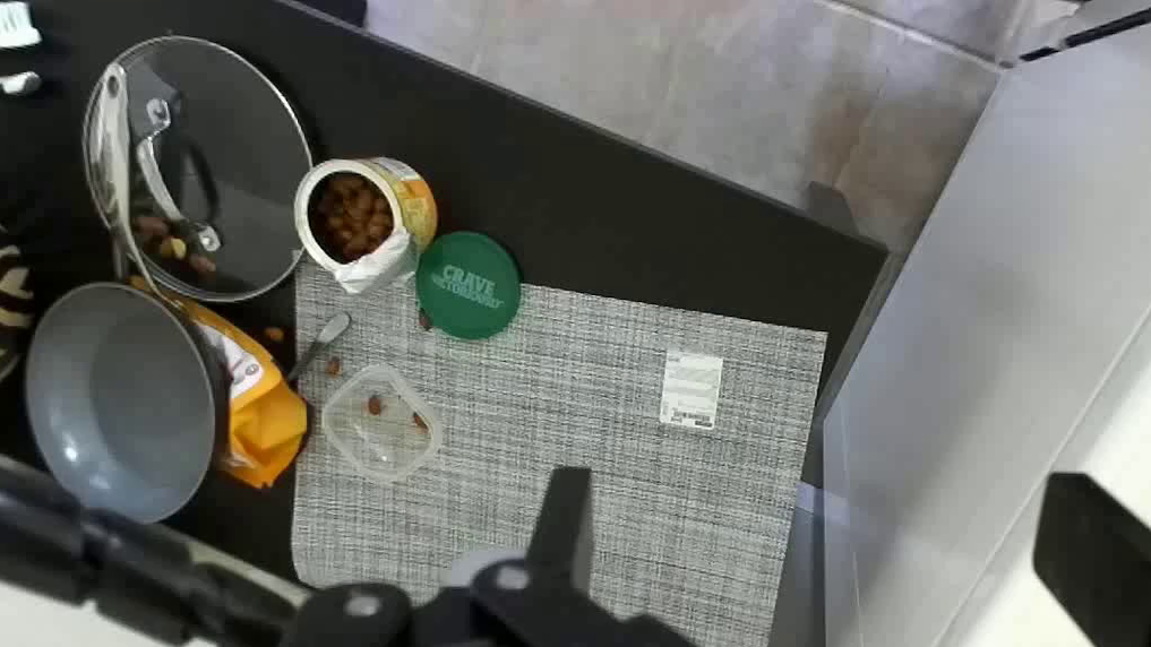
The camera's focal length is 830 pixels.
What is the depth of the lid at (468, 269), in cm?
67.3
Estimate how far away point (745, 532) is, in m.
0.711
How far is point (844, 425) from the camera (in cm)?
130.6
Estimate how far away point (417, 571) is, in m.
0.781
